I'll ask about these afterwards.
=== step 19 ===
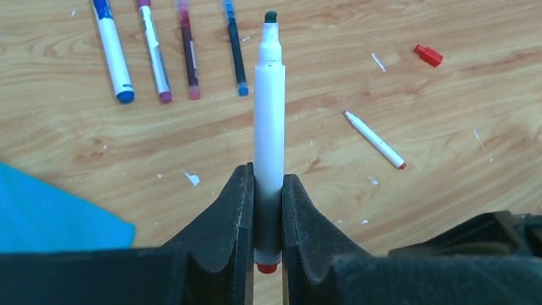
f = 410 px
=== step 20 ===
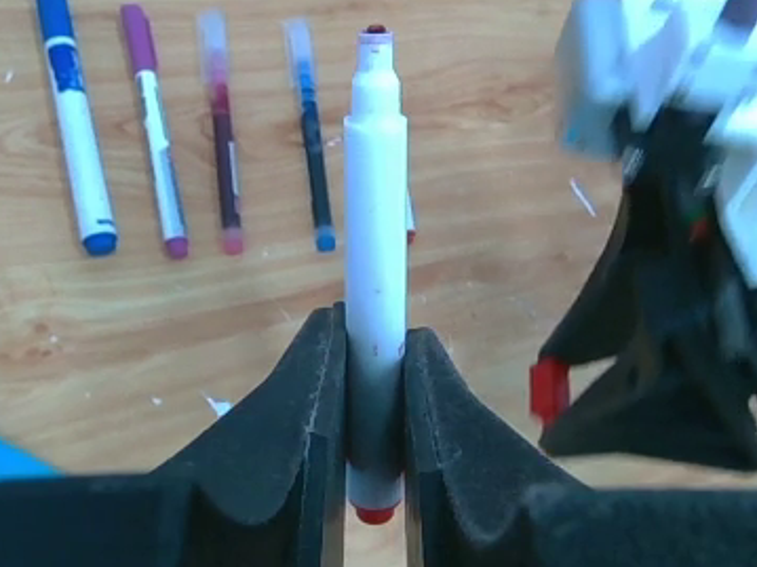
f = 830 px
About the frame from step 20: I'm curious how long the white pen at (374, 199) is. roughly 7.7 centimetres
